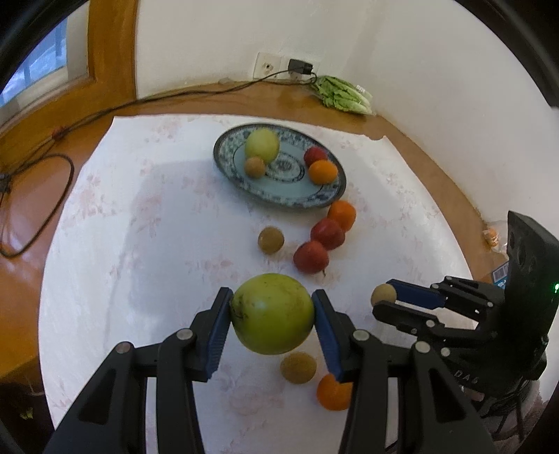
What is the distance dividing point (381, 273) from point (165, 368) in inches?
9.08

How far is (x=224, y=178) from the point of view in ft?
0.78

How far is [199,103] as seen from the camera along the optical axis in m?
0.36

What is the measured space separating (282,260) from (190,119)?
290 millimetres

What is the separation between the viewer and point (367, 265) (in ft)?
0.72

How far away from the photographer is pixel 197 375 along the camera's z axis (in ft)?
0.21

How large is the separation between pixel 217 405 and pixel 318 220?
209mm

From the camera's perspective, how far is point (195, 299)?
0.16 metres

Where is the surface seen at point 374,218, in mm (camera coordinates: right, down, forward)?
(141, -28, 267)

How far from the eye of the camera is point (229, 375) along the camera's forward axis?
0.13 m

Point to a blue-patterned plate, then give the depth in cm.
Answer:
(280, 199), 23.1 cm

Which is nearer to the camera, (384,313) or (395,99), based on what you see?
(384,313)

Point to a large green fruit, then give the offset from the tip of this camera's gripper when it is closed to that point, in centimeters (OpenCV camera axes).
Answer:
(273, 325), offset (0.2, 0.5, -3.9)

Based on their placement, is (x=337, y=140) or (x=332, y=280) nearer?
(x=332, y=280)

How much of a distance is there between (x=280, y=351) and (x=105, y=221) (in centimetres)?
20.3

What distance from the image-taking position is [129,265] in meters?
0.16

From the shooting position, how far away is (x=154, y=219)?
0.19 meters

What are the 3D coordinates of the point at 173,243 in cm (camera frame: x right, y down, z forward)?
(-8.8, 0.5, 18.0)

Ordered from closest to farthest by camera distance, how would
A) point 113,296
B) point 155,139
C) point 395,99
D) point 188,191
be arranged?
point 113,296 → point 188,191 → point 155,139 → point 395,99
